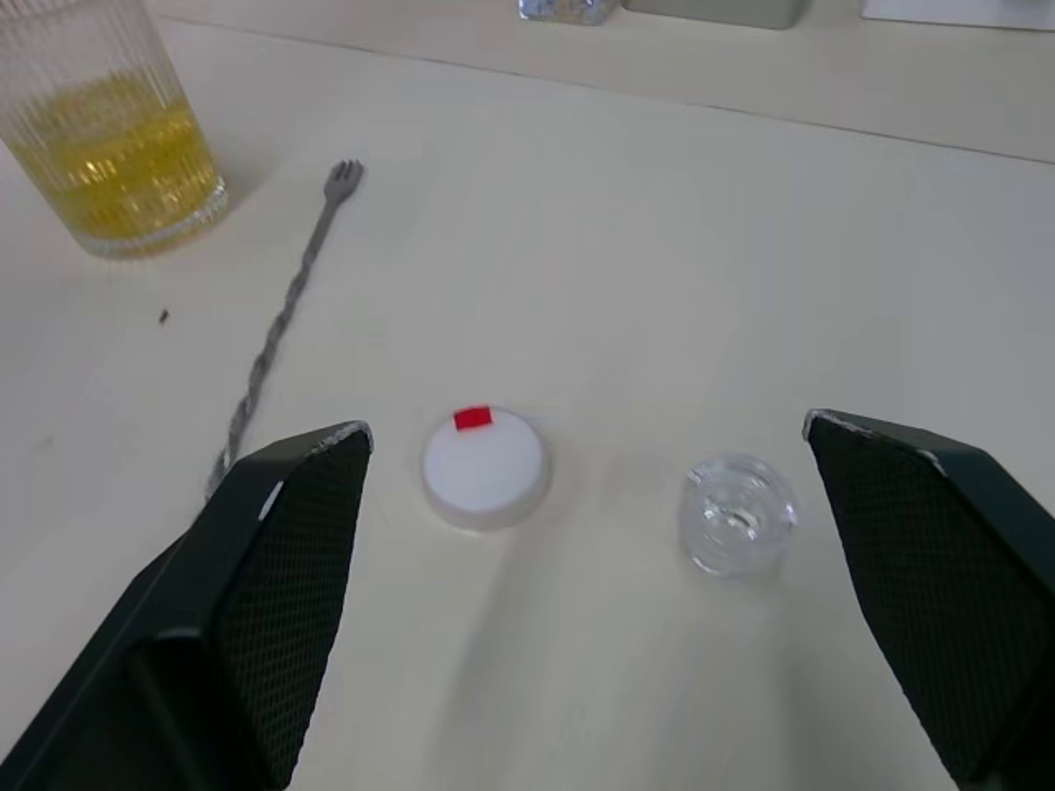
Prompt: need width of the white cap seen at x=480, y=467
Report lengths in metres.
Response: Best guess: 0.039 m.

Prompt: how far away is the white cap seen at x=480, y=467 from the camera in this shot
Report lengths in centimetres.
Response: 19.3 cm or so.

